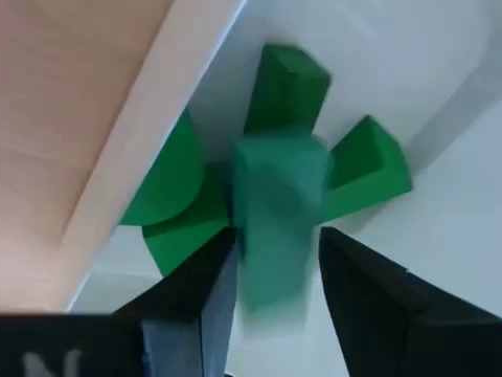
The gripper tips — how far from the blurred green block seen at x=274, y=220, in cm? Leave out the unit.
1.3
